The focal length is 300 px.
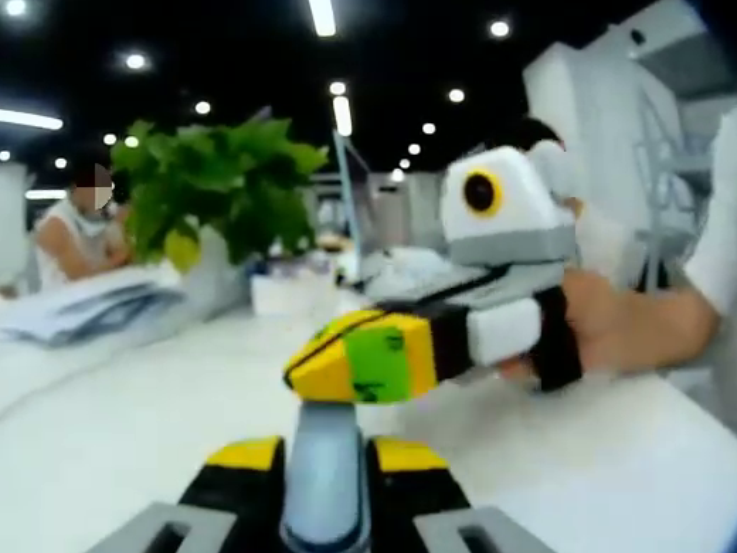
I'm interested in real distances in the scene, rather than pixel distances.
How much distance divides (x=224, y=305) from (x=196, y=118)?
185.43 inches

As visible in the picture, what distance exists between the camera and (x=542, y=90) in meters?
2.142

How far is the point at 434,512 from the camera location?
0.057 metres

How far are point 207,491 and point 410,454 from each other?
63mm

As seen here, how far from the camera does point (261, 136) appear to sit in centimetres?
34.5

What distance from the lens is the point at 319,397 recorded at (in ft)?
0.309

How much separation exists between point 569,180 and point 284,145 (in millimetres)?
337

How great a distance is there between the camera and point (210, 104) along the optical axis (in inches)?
131.13

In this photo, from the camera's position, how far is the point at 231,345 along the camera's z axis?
0.249m

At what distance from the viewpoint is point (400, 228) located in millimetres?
6289

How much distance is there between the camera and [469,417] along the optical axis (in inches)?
5.96

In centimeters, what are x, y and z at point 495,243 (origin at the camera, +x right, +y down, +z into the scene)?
(6.8, -1.8, 15.1)

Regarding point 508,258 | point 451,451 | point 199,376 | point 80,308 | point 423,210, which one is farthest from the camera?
point 423,210

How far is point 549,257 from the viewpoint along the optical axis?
13.2 centimetres

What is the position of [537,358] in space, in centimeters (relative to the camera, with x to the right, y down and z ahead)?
(10.1, 4.5, 15.3)

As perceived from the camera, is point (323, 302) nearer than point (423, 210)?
Yes

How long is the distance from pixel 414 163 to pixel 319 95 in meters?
2.402

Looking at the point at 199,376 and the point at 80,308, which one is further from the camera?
the point at 80,308

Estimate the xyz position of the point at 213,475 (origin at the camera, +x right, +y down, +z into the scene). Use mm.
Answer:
(-44, 57, 65)

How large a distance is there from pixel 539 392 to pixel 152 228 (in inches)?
17.06

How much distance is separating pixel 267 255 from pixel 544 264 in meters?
0.318

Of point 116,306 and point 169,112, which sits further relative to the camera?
point 169,112

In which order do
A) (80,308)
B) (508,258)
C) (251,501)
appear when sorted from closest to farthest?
(251,501)
(508,258)
(80,308)
